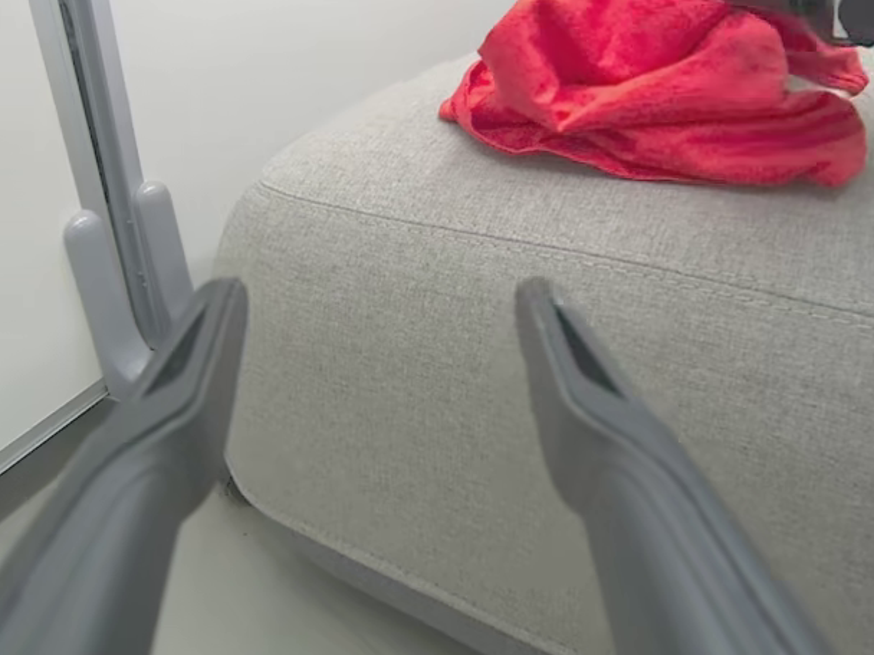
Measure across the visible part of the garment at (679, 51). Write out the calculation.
Real size ≈ 18.8 cm
Endpoints: (480, 48), (855, 55)
Size in the image = √((855 - 480)² + (55 - 48)²) = 375 px
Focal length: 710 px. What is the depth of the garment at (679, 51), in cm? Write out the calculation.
Distance from the camera = focal length × real size / size in the image = 710 × 18.8 / 375 = 35.6 cm
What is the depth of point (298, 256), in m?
0.384
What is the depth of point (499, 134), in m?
0.358
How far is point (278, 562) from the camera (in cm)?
57.5
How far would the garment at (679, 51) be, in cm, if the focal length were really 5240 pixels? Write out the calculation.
Distance from the camera = focal length × real size / size in the image = 5240 × 18.8 / 375 = 262.7 cm
